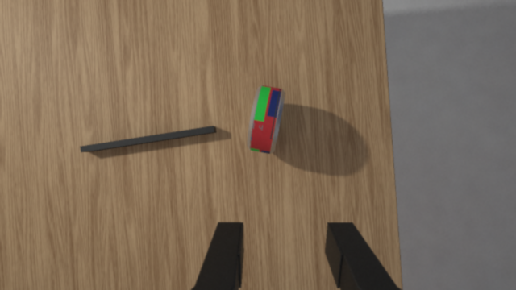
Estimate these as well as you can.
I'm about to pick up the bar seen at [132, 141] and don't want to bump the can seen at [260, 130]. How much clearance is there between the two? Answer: Roughly 5.3cm.
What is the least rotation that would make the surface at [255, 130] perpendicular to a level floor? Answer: Roughly 66 degrees.
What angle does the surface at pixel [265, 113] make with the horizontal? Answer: Roughly 4 degrees.
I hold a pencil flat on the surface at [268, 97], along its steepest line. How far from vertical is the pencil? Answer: Roughly 58 degrees.
